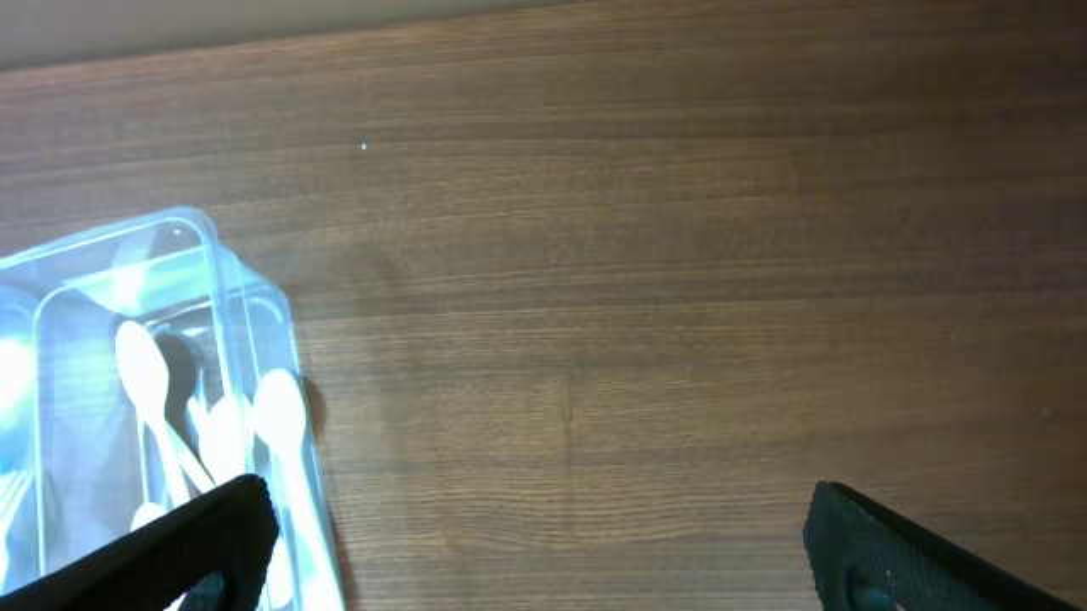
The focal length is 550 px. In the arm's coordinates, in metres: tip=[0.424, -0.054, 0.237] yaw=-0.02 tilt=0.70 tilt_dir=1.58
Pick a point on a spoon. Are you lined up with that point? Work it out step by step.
Spoon: pixel (277, 401)
Where the gripper would land, going straight down: (548, 471)
Error right in the picture ≈ -0.168 m
Error up in the picture ≈ 0.041 m
Picture right, in the arm's axes = (cos(yaw), sin(yaw)) = (cos(-0.02), sin(-0.02)) = (1.000, -0.020)
Picture up, in the arm's axes = (-sin(yaw), cos(yaw)) = (0.020, 1.000)
Move = error right × picture right + error up × picture up = -0.168 × (1.000, -0.020) + 0.041 × (0.020, 1.000) = (-0.167, 0.044) m
Goal = tip + move = (0.424, -0.054) + (-0.167, 0.044) = (0.257, -0.010) m
Distance to move = √((-0.167)² + 0.044²) = 0.173 m
Lined up (within 0.02 m)? 0.173 ≥ 0.02, so no
